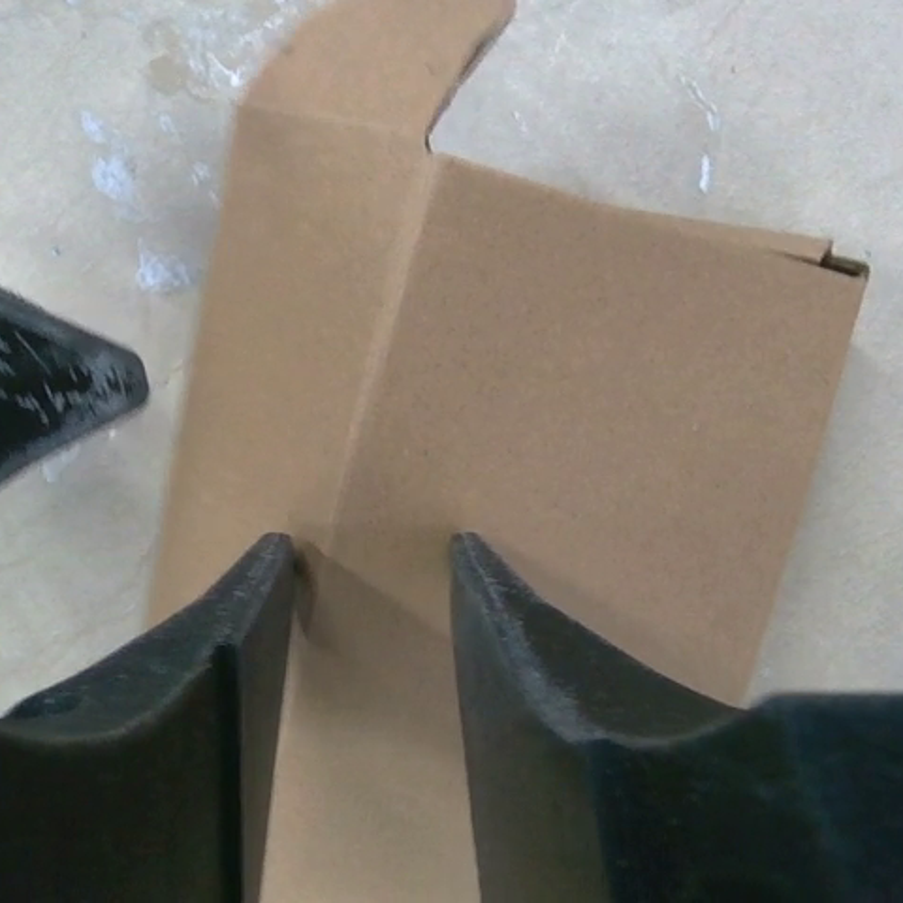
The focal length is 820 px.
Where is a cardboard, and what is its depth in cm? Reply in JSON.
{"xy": [514, 362], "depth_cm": 14.3}
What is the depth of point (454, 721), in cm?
15.2
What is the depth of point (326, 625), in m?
0.149
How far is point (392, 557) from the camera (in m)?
0.148
